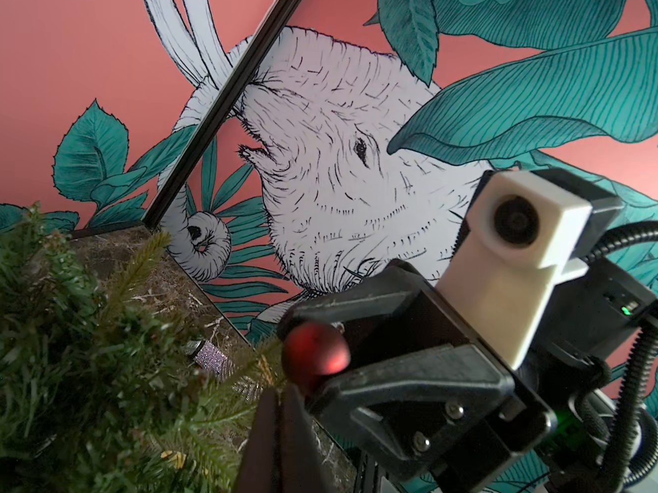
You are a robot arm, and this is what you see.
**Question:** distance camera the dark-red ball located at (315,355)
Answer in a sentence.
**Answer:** In camera coordinates, the dark-red ball located at (315,355) has a depth of 0.12 metres.

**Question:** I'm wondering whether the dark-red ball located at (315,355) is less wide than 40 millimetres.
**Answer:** yes

